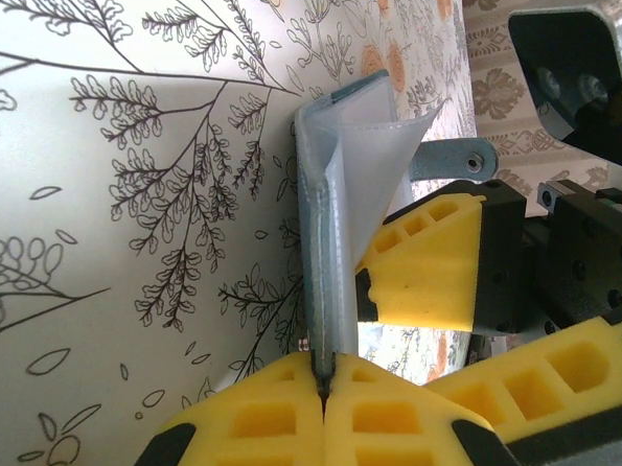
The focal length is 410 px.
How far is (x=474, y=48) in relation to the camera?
535 millimetres

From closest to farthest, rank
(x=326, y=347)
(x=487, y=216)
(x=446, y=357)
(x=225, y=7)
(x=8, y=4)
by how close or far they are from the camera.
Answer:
(x=8, y=4) → (x=326, y=347) → (x=225, y=7) → (x=487, y=216) → (x=446, y=357)

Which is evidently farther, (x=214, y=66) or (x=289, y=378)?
(x=214, y=66)

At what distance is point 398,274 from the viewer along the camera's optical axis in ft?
0.481

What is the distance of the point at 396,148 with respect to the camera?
0.139 m

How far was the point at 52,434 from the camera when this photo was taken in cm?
6.6

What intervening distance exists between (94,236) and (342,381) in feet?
0.172

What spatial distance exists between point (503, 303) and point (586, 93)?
0.280 ft

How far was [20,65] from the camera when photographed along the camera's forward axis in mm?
64

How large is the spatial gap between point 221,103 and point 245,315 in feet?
0.182

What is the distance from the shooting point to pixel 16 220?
0.063 metres

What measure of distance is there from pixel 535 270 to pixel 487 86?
474 mm

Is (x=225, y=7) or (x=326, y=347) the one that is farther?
(x=225, y=7)

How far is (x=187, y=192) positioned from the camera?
9.3 centimetres

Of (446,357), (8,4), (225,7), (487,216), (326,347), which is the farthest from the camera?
(446,357)

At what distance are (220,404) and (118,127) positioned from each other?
0.180 ft

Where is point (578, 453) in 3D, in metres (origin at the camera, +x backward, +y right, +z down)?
(-0.071, 0.047, 0.039)

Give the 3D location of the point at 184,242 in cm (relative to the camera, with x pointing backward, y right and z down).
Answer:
(-9.2, -2.8, 0.2)

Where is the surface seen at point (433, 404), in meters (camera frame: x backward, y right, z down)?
(-0.068, 0.020, 0.029)

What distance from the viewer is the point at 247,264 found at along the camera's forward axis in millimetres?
111

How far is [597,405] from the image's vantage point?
0.075 meters

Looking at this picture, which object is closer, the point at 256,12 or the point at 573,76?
the point at 573,76
